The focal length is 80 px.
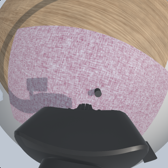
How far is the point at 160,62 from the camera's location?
0.499ft

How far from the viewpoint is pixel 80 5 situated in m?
0.142

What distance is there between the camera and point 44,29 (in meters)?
0.168

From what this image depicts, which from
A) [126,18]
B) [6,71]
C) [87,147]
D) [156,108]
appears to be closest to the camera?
[87,147]

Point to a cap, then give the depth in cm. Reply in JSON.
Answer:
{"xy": [97, 92], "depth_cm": 17.0}

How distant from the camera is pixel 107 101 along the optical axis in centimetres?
19.7

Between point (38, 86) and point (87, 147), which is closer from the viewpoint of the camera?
point (87, 147)

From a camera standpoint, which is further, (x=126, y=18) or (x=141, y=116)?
(x=141, y=116)

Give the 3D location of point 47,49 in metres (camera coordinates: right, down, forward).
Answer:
(-0.103, -0.095, 0.182)

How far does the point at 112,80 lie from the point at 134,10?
25.9cm

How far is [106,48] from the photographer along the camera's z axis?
16.8cm

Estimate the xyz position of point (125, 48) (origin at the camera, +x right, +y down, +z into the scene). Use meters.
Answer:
(0.108, -0.093, 0.162)

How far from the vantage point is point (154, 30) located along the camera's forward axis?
0.130 metres

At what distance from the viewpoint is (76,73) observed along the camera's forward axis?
189 millimetres

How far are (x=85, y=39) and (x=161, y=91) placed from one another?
1.017ft

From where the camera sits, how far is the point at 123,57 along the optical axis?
16.8 centimetres

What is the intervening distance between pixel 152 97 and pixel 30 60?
0.423 meters

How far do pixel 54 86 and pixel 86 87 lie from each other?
9.1cm
